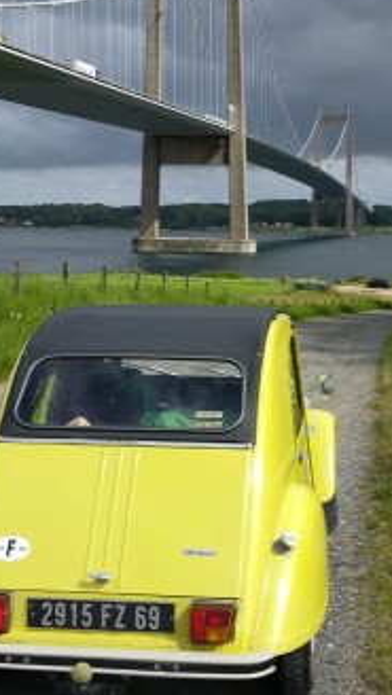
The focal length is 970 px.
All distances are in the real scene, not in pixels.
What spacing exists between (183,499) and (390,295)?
4503 centimetres

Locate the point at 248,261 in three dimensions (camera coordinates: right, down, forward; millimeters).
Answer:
(3627, -5824, 66447)

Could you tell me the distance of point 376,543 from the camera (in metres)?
5.65

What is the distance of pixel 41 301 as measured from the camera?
57.6ft

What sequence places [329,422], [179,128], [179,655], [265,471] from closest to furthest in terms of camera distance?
[179,655], [265,471], [329,422], [179,128]

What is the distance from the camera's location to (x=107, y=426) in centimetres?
392

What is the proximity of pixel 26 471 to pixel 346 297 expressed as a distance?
115 feet

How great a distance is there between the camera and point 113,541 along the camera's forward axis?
3465 mm

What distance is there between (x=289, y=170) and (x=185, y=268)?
22744mm

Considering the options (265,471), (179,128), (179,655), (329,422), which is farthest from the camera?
(179,128)

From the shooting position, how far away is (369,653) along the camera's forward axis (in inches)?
160

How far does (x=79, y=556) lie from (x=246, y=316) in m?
1.49

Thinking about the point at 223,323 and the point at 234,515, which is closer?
the point at 234,515

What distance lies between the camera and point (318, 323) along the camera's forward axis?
26.6 m

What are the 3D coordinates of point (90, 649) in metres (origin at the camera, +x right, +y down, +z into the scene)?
(-0.35, 1.01, 3.21)

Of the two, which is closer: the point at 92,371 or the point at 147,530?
the point at 147,530

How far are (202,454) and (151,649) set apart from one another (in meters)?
0.82

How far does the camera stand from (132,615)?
129 inches

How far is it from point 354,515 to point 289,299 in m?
25.7

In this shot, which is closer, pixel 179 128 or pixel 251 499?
pixel 251 499

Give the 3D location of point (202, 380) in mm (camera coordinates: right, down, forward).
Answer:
(28, 141, 4119)

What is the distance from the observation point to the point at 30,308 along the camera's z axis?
16.7 metres

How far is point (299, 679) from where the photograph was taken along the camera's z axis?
3.52m
